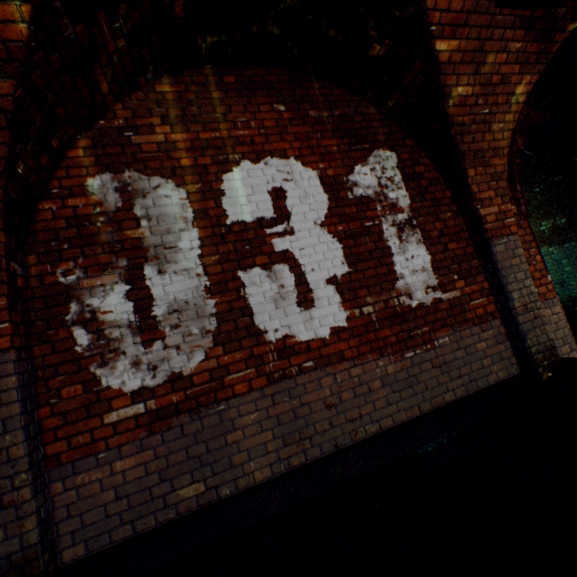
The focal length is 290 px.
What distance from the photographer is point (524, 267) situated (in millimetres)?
3403

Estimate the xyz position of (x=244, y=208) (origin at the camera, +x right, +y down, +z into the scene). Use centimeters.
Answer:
(-44, -80, 288)

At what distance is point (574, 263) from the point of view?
264 inches

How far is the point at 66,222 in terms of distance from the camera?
96.8 inches

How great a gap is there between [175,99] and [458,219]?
345cm

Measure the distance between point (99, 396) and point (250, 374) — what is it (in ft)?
3.95

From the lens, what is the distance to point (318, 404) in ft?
8.86

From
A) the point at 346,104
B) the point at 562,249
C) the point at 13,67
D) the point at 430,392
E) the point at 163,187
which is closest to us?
the point at 13,67

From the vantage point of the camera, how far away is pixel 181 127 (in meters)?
2.87

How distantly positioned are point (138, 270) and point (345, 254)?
2.00 m

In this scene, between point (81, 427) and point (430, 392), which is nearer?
point (81, 427)

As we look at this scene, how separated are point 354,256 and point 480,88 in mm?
2283

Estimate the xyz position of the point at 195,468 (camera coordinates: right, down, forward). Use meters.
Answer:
(-0.75, 1.46, 2.36)

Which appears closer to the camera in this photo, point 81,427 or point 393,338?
point 81,427

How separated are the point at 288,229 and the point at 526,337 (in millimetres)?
2907

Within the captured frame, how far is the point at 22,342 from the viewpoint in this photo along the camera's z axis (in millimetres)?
2150

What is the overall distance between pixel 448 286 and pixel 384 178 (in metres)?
1.44

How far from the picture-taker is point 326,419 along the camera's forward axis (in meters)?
2.69

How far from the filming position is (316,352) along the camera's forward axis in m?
2.79

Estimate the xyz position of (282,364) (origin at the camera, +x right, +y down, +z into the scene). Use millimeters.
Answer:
(-53, 700, 2688)

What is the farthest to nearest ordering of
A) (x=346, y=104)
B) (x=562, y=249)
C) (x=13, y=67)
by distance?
1. (x=562, y=249)
2. (x=346, y=104)
3. (x=13, y=67)

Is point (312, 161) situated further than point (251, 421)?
Yes

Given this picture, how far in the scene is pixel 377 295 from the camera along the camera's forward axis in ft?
10.1
